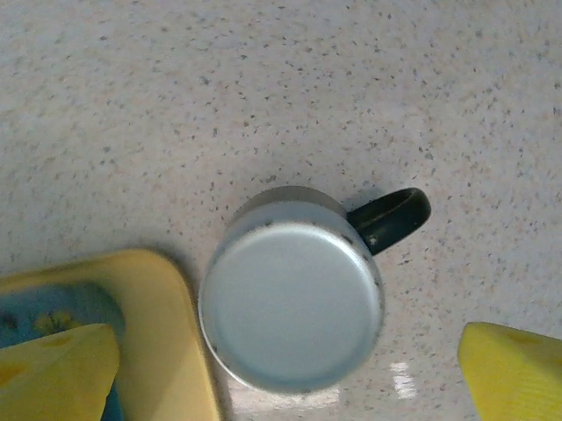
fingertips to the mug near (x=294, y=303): 3 centimetres
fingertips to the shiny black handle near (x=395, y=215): 9 centimetres
